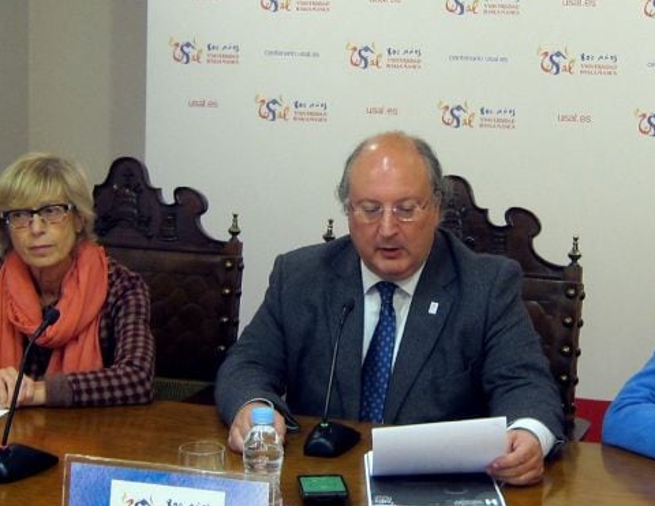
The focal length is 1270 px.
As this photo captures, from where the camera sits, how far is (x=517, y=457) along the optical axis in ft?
6.46

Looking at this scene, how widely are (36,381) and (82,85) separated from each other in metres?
2.99

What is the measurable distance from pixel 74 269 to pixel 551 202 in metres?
1.95

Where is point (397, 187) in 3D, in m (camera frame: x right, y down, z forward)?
(0.13, -0.13, 2.42)

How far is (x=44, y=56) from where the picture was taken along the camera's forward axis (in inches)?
208

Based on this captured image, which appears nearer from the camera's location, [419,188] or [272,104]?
[419,188]

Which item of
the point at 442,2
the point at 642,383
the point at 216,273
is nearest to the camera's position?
the point at 642,383

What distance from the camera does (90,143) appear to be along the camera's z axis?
525cm

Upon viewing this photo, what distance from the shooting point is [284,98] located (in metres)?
4.31

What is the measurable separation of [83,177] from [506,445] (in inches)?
49.4

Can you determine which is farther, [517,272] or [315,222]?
[315,222]

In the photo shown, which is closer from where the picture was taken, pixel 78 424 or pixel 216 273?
pixel 78 424

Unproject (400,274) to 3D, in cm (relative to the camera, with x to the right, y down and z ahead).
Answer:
(14, 4, 248)

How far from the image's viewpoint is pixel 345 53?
13.9 ft

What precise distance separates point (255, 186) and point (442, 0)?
90 cm

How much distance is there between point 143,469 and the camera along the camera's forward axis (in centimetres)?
165

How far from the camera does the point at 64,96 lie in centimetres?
526

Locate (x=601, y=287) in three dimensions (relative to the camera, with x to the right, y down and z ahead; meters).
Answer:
(0.91, 0.11, 4.22)

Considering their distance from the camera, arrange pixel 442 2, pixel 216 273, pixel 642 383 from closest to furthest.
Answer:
pixel 642 383 < pixel 216 273 < pixel 442 2

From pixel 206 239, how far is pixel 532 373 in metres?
1.02

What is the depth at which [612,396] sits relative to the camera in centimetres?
427

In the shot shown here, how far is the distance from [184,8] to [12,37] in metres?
1.14

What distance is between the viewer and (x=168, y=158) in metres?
4.43
